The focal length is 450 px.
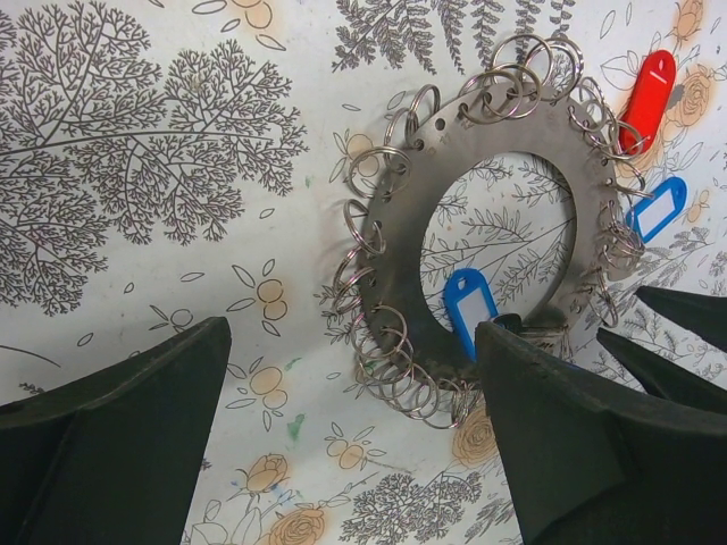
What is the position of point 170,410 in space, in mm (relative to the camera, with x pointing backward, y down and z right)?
(-104, 32, -43)

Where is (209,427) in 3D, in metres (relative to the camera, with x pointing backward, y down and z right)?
(-0.132, 0.045, -0.043)

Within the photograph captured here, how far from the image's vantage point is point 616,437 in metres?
0.070

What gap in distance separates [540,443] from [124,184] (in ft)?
0.436

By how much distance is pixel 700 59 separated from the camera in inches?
8.75

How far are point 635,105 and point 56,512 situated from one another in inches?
10.07

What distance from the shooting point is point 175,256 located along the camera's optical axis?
145mm

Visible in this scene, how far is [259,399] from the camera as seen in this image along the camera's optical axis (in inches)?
6.85

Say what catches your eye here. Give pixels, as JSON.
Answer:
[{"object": "keyring", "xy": [398, 211]}]

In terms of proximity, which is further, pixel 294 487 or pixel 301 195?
pixel 294 487

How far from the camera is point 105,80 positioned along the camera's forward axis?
124mm

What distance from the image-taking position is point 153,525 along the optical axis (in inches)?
3.80

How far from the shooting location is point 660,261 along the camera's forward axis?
25.9cm

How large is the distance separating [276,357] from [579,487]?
0.379ft

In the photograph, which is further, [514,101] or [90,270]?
[514,101]

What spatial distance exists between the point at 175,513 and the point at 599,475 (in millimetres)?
95

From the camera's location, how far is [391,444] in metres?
0.211

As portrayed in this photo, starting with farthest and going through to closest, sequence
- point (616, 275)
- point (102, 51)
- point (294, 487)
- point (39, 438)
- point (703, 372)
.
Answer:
point (703, 372)
point (616, 275)
point (294, 487)
point (102, 51)
point (39, 438)
